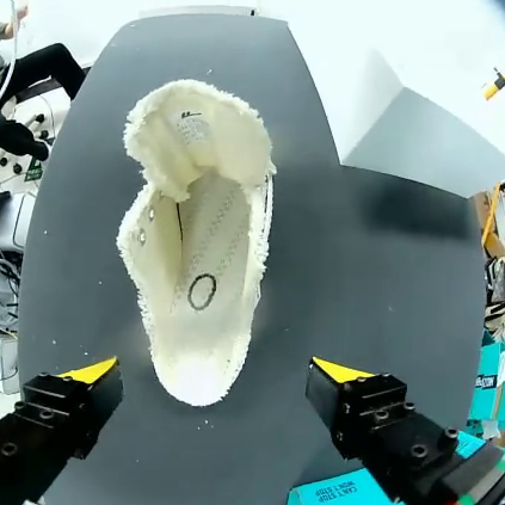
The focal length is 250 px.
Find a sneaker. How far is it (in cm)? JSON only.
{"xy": [198, 266], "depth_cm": 22.6}
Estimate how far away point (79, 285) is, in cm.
23.3
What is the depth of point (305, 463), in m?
0.21
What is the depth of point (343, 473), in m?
0.20
